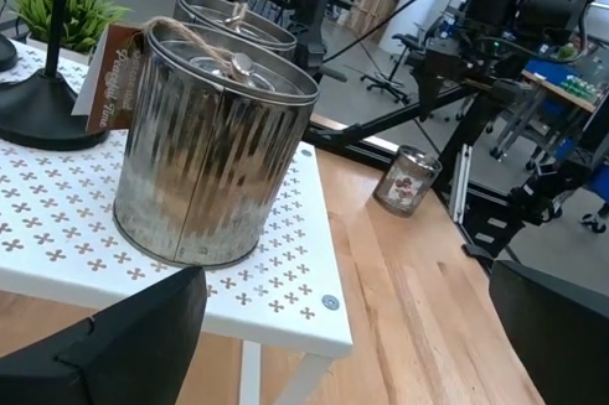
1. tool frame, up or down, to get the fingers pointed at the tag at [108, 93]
up
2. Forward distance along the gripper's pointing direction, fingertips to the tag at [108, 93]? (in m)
0.085 m
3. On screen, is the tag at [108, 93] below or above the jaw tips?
above
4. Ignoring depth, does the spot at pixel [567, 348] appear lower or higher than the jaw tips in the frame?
lower
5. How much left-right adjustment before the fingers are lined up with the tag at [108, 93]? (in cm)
9.8 cm to the left
